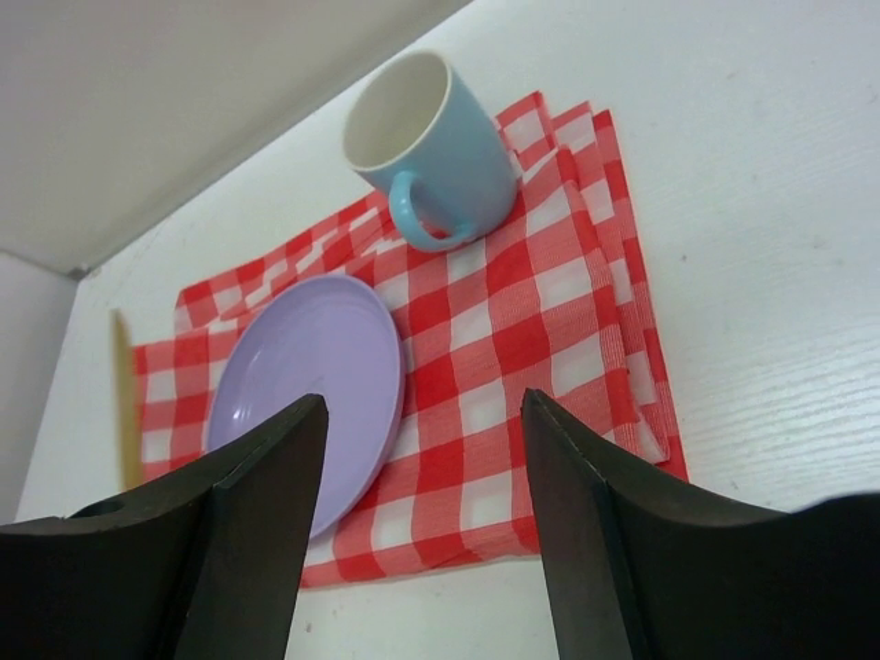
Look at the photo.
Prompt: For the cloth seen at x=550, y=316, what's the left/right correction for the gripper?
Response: Right 2.6 inches.

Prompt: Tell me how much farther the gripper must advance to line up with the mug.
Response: Around 7.1 inches.

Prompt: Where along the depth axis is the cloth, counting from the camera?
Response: Around 12.0 inches.

